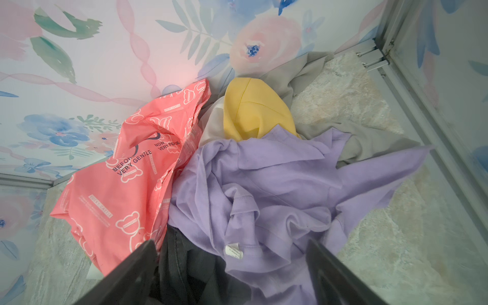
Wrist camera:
Q1. Would a person facing the camera need to reach to their right to get the coral-pink printed garment near [112, 203]?
A1. Yes

Q2. If the photo were flipped vertically, which side would the coral-pink printed garment near [112, 203] be on, left or right?
A2. Left

